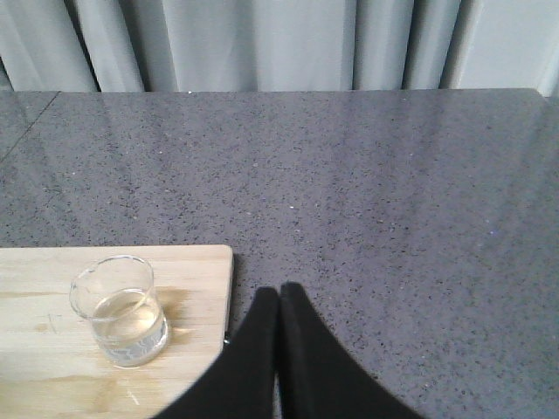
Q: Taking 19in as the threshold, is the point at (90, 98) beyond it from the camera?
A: yes
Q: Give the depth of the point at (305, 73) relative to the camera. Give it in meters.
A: 0.609m
